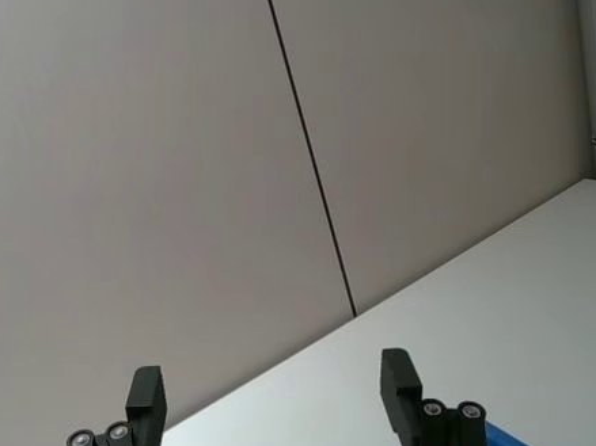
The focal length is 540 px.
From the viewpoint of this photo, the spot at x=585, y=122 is 77.4 centimeters away.
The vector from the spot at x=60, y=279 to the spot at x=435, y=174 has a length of 42.8 centimeters.
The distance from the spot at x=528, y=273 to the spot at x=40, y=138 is 51.4 centimeters.
